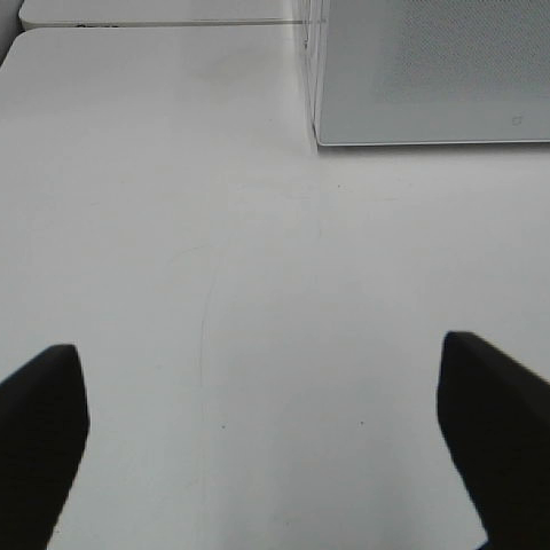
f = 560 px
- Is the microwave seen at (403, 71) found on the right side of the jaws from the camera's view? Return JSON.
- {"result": true}
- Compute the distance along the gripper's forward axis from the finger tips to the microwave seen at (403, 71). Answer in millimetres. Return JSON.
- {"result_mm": 386}
